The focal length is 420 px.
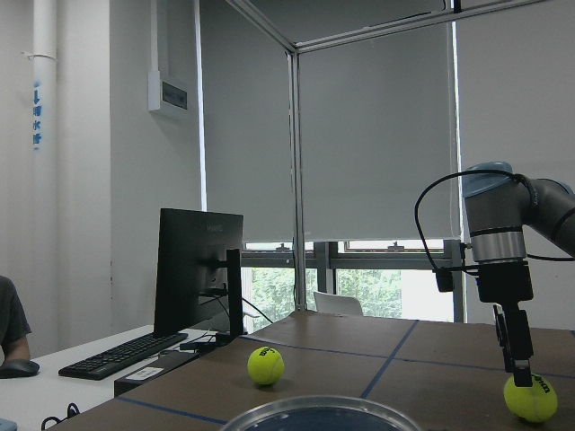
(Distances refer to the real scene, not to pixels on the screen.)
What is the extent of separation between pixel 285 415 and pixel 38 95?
7.918 ft

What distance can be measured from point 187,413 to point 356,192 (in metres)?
2.125

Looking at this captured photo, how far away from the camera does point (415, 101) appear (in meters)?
2.530

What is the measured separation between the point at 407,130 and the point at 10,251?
2.490 metres

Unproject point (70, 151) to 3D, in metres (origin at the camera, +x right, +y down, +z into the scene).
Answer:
(-1.251, -0.380, 2.402)

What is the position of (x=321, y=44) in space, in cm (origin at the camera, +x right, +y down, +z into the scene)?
(11.5, -59.1, 142.4)

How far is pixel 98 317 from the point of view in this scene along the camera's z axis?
2.282 metres

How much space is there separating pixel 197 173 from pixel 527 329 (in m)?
2.685

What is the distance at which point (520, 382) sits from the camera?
0.571 m

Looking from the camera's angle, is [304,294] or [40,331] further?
[40,331]

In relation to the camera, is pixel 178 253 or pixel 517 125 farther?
pixel 517 125

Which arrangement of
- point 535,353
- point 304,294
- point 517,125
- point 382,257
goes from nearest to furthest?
point 535,353, point 304,294, point 517,125, point 382,257

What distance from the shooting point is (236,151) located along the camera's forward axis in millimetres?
2982

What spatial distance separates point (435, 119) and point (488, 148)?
34.6 cm

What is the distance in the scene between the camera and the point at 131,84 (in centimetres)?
248.1

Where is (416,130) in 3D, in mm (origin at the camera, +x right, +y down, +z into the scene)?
(780, -524, 2525)

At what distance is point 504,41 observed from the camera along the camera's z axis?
2.323 m

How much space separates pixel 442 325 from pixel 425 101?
1705 millimetres

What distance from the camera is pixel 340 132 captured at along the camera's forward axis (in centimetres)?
268.8

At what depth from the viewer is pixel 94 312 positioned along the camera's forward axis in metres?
2.293

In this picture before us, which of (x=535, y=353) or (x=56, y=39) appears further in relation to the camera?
(x=56, y=39)

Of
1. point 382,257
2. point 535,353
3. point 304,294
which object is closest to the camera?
point 535,353

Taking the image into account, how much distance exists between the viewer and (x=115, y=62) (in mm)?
2376
